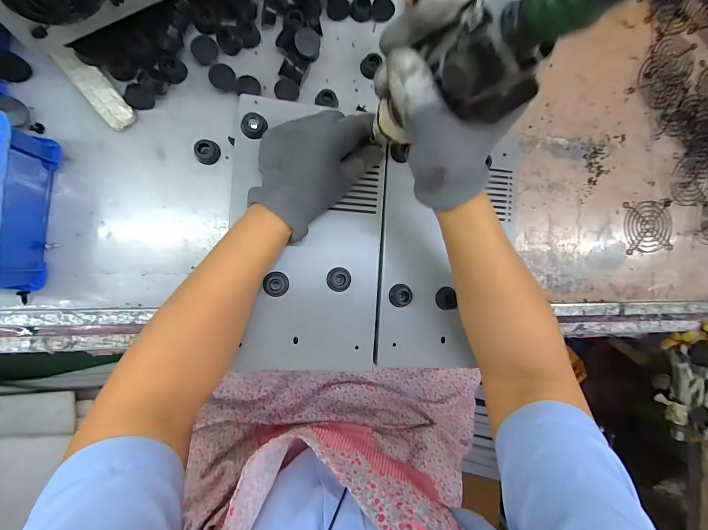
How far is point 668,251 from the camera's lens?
0.425 metres

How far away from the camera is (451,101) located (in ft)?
0.568

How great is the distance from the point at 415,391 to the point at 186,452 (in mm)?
325

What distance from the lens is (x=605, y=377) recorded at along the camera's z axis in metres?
0.743

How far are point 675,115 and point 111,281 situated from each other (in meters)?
0.679

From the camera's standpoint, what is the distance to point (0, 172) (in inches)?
10.06

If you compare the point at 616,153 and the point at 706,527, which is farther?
the point at 706,527

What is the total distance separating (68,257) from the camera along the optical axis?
0.318 m

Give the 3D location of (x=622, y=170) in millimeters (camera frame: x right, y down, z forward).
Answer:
(334, -118, 414)

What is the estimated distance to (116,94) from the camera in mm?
318

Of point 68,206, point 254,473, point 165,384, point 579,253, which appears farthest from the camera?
point 579,253

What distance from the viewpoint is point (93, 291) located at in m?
0.325

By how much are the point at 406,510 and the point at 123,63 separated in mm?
460

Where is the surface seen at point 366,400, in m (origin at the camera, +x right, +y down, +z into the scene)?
(0.018, 0.198, 0.483)

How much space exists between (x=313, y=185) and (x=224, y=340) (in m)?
0.153

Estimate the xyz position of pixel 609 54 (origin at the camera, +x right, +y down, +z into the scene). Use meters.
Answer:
(0.309, -0.255, 0.401)

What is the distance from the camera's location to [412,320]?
1.179 ft

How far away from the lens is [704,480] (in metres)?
0.460

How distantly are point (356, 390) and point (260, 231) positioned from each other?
30.1cm

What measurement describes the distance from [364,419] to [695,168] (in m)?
0.534

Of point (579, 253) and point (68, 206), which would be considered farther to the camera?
point (579, 253)

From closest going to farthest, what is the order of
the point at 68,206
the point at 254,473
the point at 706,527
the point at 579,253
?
the point at 254,473, the point at 68,206, the point at 579,253, the point at 706,527

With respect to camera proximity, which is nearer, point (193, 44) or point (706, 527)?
point (193, 44)
